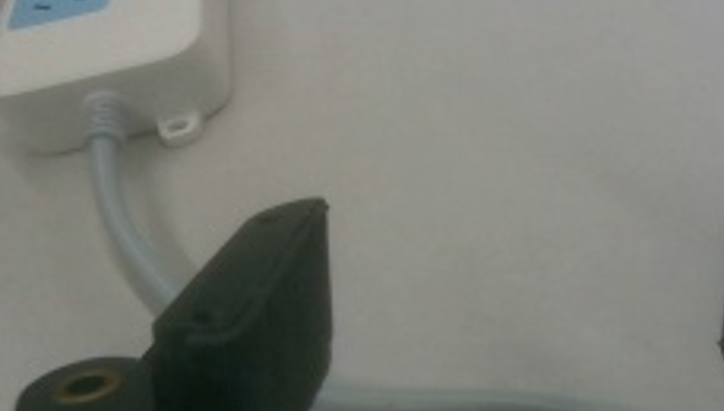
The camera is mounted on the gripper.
Need the camera-distance difference: point [276, 80] minus point [1, 380]. Give it in inches.
=> 2.0 inches
Which is farther from the spot the photo was taken from, point [425, 267] or point [213, 71]?
=> point [213, 71]
Find the depth of point [700, 42]. Give it in inches.
=> 8.5 inches
distance point [1, 380] and point [681, 115]
Give it in inches.
=> 8.1 inches
Is point [49, 20] more remote from the camera than point [681, 115]? Return a boolean.
=> true
If I drew a straight line from point [276, 80] to point [700, 42], how long would it be, in inches?
=> 5.8 inches
What's the spatial distance between point [213, 71] and point [49, 20], in inches?
=> 2.3 inches
